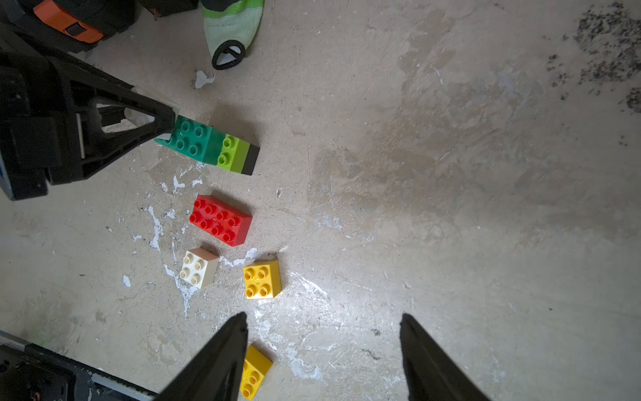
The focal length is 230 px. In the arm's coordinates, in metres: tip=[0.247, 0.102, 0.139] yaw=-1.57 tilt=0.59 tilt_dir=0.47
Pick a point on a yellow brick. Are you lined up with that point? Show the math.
Yellow brick: pixel (254, 371)
Where the gripper would land: (358, 262)
Gap right in the image ≈ -0.104 m
Gap up in the image ≈ -0.106 m
Image right, in the arm's axes = (cos(yaw), sin(yaw)) = (cos(-1.57), sin(-1.57)) = (0.001, -1.000)
Image up, in the arm's axes = (-sin(yaw), cos(yaw)) = (1.000, 0.001)
Move = gap right × image right + gap up × image up = -0.104 × (0.001, -1.000) + (-0.106) × (1.000, 0.001) = (-0.106, 0.104) m
Target = tip + move = (0.247, 0.102) + (-0.106, 0.104) = (0.141, 0.206) m
Length of the move = √((-0.106)² + 0.104²) = 0.148 m
Lined up (within 0.02 m)? 0.148 ≥ 0.02, so no
